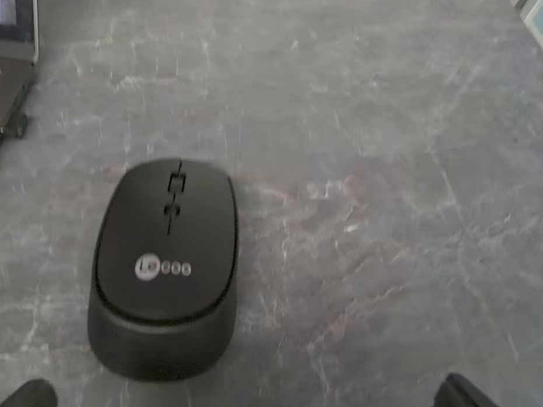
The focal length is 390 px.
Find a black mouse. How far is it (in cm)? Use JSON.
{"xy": [164, 260], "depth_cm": 15.3}
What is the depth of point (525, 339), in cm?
18.2
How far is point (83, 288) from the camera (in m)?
0.172
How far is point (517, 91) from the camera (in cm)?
30.0
